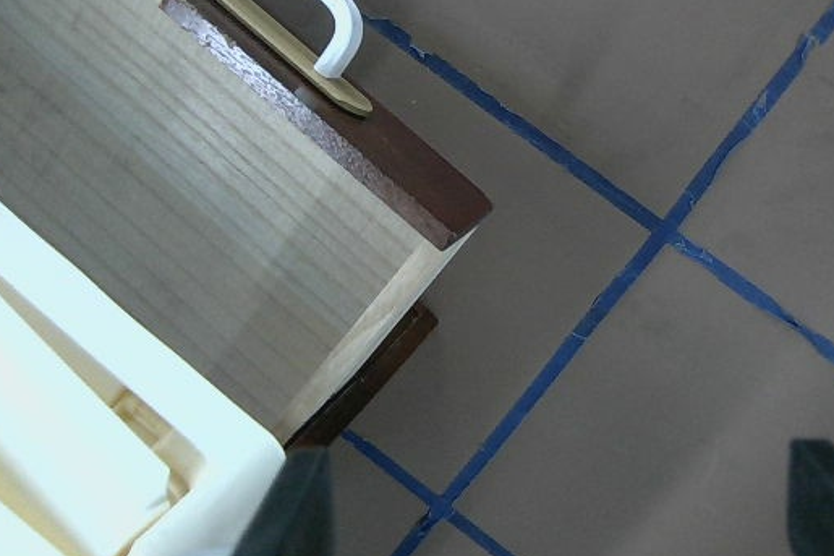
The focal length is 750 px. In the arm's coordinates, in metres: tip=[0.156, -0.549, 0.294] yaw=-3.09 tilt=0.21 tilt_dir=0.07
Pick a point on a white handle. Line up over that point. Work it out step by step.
White handle: pixel (350, 36)
Where the gripper would land: (622, 239)
Error right in the picture ≈ -0.100 m
Error up in the picture ≈ 0.107 m
Picture right, in the arm's axes = (cos(yaw), sin(yaw)) = (cos(-3.09), sin(-3.09)) = (-0.999, -0.052)
Picture up, in the arm's axes = (-sin(yaw), cos(yaw)) = (0.052, -0.999)
Move = error right × picture right + error up × picture up = -0.100 × (-0.999, -0.052) + 0.107 × (0.052, -0.999) = (0.105, -0.102) m
New position = tip + move = (0.156, -0.549) + (0.105, -0.102) = (0.261, -0.651) m
Length of the move = √(0.105² + (-0.102)²) = 0.146 m
Lined up before moving (within 0.02 m)? 0.146 ≥ 0.02, so no
